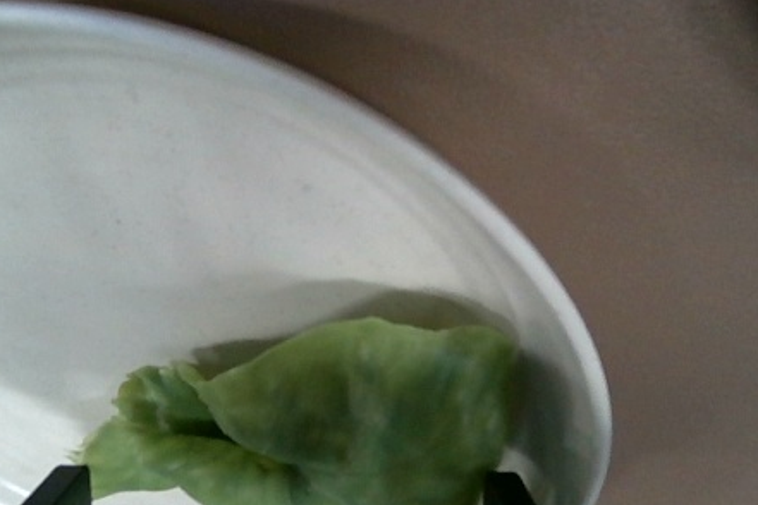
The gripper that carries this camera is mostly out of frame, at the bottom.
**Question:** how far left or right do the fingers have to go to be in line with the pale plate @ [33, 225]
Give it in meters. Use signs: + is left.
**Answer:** 0.051

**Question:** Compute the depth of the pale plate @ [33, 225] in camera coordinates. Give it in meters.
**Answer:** 0.138

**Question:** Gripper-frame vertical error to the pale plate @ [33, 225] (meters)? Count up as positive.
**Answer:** 0.070

